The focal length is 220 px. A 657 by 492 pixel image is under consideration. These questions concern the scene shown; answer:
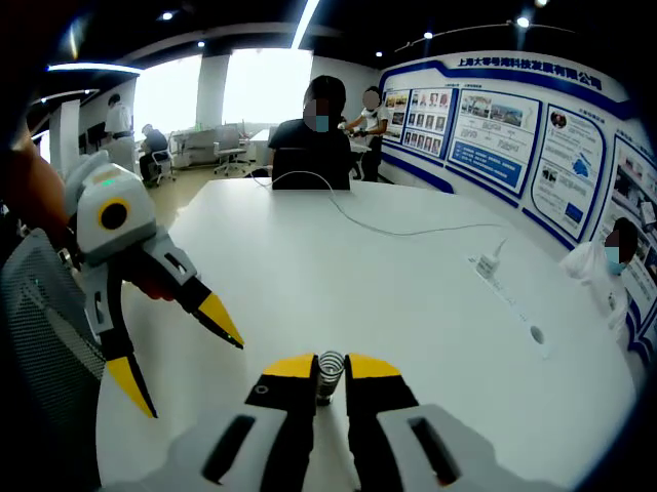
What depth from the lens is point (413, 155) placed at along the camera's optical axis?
3.044 m

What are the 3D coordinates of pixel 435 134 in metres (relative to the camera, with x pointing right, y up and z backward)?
(1.459, 1.669, -2.454)

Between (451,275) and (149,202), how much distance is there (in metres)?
0.431

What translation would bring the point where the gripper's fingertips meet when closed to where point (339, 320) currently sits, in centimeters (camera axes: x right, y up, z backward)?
(0.4, -1.3, -10.7)

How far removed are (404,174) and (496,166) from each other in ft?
6.003

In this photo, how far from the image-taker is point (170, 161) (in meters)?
2.930

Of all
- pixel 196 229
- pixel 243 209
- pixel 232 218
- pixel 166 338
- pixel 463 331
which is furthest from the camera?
pixel 243 209

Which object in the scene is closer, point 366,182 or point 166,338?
point 166,338

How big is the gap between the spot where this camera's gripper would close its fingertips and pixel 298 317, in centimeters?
11.1

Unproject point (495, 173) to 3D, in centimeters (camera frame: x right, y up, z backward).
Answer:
(171.3, 83.6, -167.6)

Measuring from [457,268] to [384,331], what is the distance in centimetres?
22.4

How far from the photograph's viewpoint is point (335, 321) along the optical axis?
0.231 metres

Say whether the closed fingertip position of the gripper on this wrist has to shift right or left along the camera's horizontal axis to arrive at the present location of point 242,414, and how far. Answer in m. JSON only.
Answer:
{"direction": "left", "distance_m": 0.031}

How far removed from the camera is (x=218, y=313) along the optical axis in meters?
0.139

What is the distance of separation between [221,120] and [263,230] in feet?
14.507

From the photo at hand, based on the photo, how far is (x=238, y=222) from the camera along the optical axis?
1.270ft

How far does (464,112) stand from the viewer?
185.0 centimetres

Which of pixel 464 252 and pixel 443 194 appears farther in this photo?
pixel 443 194

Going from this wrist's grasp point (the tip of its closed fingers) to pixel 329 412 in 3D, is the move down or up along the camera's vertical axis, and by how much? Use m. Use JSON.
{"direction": "down", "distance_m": 0.071}

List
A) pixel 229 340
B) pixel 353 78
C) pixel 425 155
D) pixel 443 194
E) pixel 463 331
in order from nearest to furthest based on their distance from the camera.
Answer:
pixel 229 340
pixel 463 331
pixel 443 194
pixel 425 155
pixel 353 78

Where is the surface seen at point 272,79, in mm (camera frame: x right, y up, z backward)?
(-1158, 3402, -3089)

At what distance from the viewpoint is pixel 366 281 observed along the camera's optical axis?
295 millimetres

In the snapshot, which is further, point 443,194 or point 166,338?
point 443,194

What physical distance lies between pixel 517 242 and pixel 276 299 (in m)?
0.785

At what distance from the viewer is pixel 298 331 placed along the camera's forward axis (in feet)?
0.699

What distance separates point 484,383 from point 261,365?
240 mm

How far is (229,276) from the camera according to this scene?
0.867 ft
